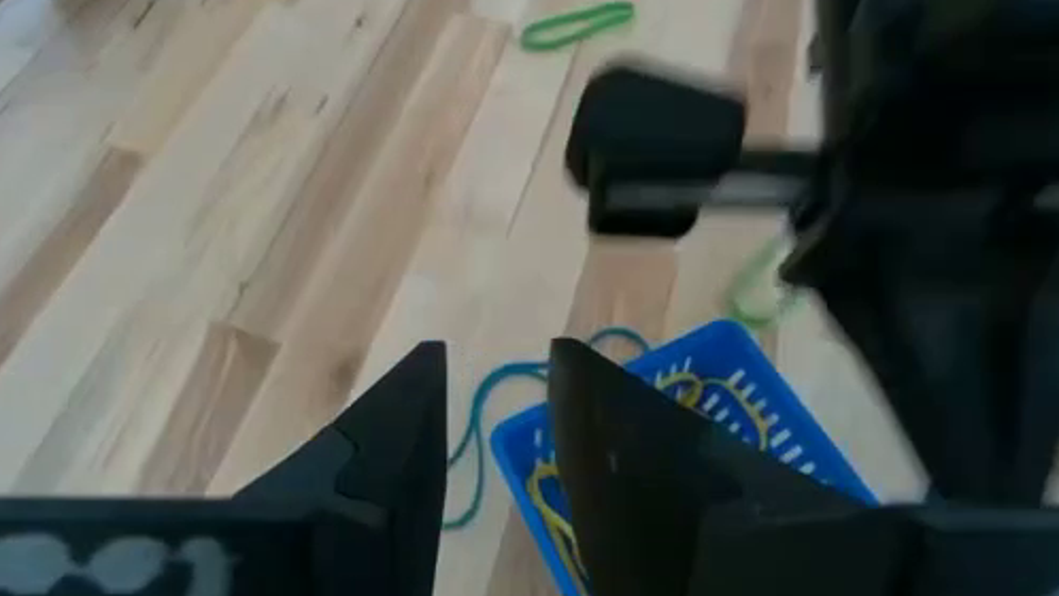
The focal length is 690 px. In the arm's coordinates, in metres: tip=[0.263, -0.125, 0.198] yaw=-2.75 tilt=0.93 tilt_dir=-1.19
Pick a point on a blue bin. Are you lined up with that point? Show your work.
Blue bin: pixel (741, 392)
Going straight down, the gripper lands at: (461, 578)
Offset right in the image: about 0.114 m
Offset up in the image: about 0.063 m
Image right, in the arm's axes = (cos(yaw), sin(yaw)) = (cos(-2.75), sin(-2.75)) = (-0.924, -0.382)
Image up, in the arm's axes = (-sin(yaw), cos(yaw)) = (0.382, -0.924)
Move = offset right * image right + offset up * image up = 0.114 * (-0.924, -0.382) + 0.063 * (0.382, -0.924) = (-0.081, -0.102) m
Target = tip + move = (0.263, -0.125) + (-0.081, -0.102) = (0.182, -0.227) m
Length of the move = sqrt((-0.081)^2 + (-0.102)^2) = 0.130 m
Lined up (within 0.02 m)? 0.130 >= 0.02, so no
